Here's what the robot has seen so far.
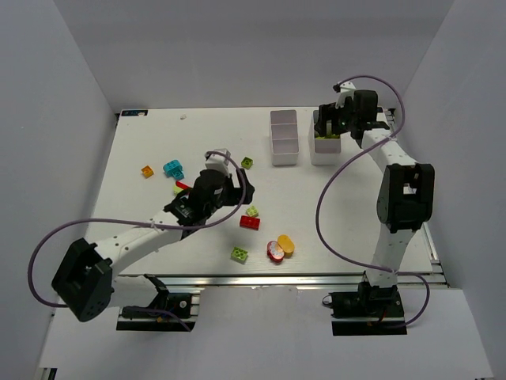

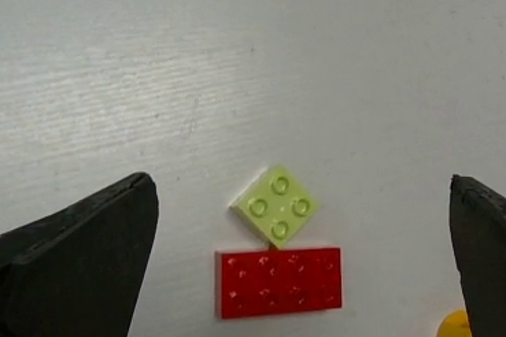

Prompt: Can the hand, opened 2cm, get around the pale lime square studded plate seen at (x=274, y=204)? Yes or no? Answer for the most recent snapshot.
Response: no

